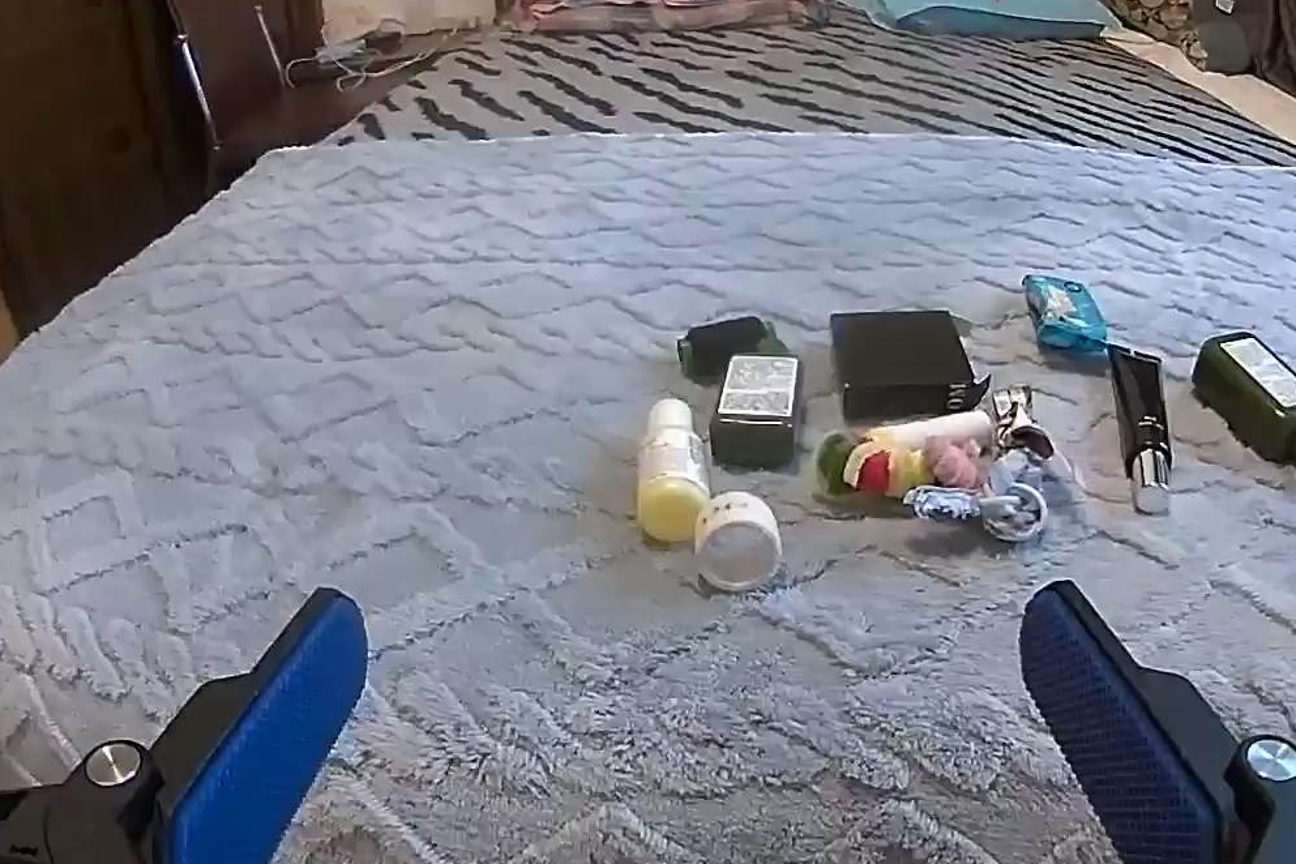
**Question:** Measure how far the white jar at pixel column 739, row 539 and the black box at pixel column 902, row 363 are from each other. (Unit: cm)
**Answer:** Roughly 16 centimetres in a straight line.

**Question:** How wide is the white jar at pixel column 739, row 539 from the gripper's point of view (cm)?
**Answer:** That'd be about 3 centimetres.

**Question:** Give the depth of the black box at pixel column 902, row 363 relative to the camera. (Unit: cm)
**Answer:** 42 centimetres.

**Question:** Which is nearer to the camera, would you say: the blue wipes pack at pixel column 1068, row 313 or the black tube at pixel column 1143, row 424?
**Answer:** The black tube is nearer.

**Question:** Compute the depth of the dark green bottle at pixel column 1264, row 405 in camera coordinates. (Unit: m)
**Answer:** Maybe 0.35 metres.

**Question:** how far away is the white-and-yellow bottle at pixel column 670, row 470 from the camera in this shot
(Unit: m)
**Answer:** Its depth is about 0.33 metres.

